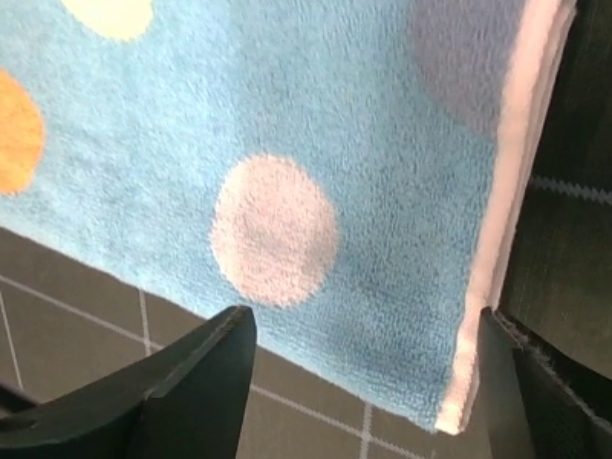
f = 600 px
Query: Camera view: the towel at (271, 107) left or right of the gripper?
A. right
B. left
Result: B
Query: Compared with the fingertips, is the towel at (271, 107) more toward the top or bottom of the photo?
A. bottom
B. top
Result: B
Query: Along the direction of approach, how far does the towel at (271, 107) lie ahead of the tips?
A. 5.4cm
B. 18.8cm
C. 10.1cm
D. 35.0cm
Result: A
